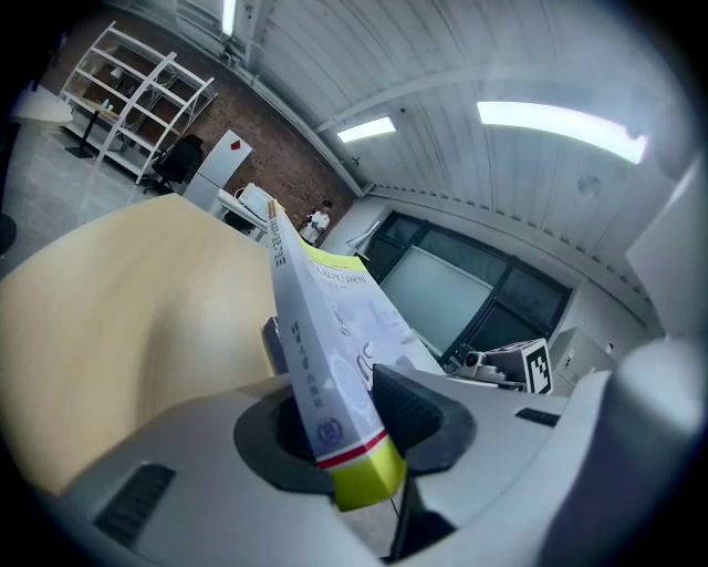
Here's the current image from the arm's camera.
How far apart are pixel (433, 256) and pixel (219, 380) in real space, point to point in feet?
Answer:
It comes to 9.6 feet.
how far away is the brick wall located at (293, 154) from the camera in this shot
Give it in feet.
Answer:
9.2 feet.
Pixel (456, 167) and pixel (396, 202): how much farther off is the second one in feet?
Answer:
The gap is 4.6 feet.
